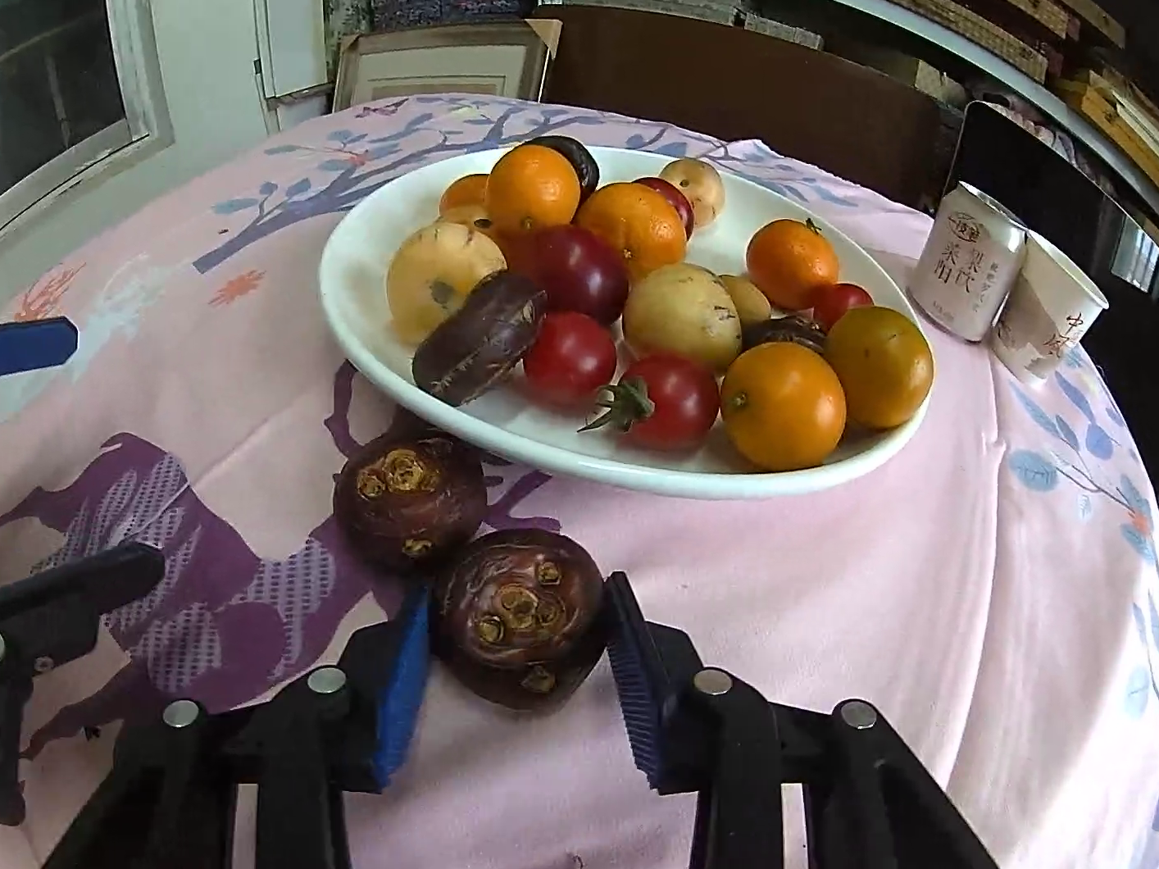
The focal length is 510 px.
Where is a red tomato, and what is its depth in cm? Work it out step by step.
Position in the image: (570, 357)
Edge pixels: (549, 403), (593, 319)
Size in pixels = √((593 - 549)² + (403 - 319)²) = 95 px
Physical size ≈ 2.9 cm
Depth = focal length · physical size / size in pixels = 510 · 2.9 / 95 = 15.6 cm
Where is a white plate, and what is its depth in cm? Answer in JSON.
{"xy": [347, 268], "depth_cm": 17.5}
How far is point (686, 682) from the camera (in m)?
0.079
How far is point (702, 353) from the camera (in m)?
0.143
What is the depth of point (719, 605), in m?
0.125
